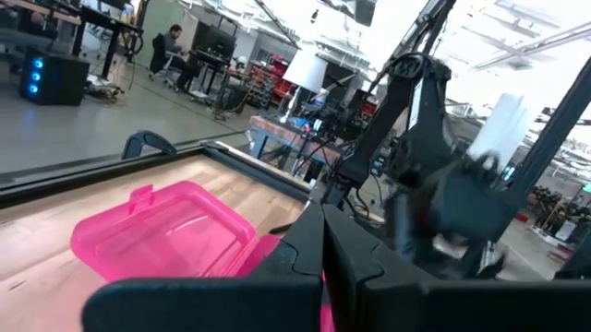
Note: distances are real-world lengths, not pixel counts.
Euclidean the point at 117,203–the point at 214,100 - 4.431 m.
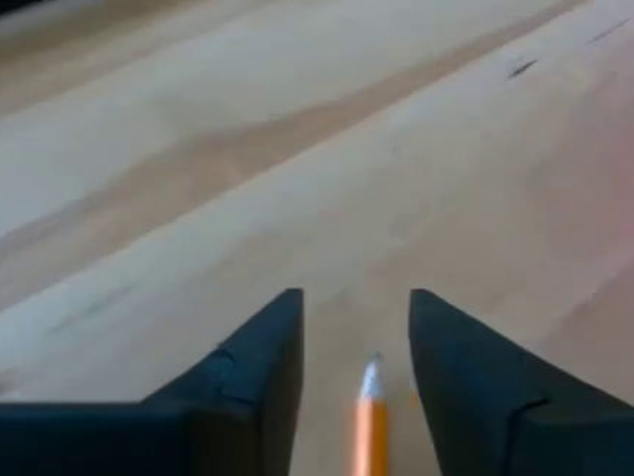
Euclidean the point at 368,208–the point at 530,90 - 0.085 m.
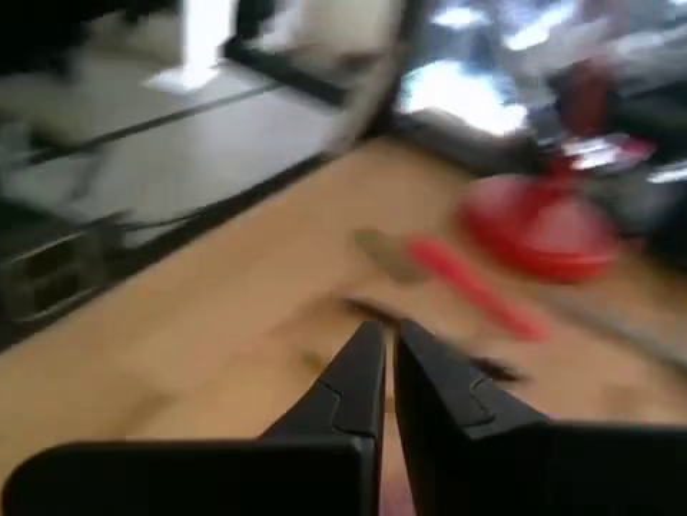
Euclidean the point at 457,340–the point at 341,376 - 0.277 m.
